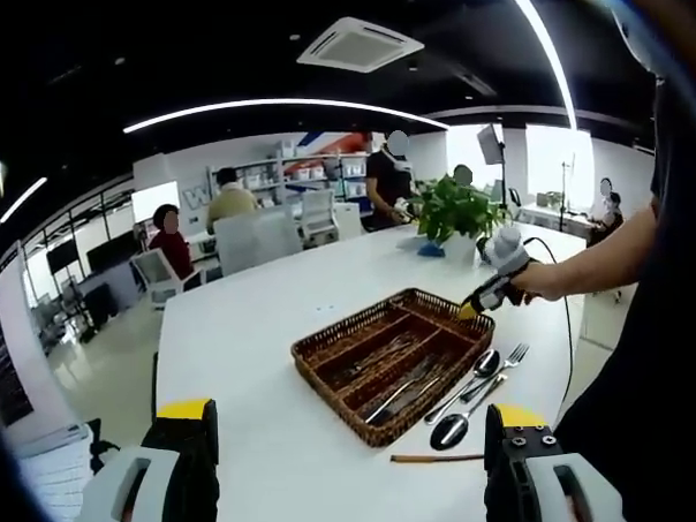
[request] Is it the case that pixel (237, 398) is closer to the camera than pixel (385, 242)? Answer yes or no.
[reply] yes
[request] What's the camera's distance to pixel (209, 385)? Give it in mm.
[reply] 376 millimetres
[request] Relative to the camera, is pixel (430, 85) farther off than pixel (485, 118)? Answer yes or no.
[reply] no
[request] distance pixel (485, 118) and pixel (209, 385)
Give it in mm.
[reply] 6155 millimetres
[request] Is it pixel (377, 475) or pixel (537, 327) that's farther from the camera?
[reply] pixel (537, 327)
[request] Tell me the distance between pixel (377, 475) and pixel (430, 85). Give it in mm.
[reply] 4842 millimetres
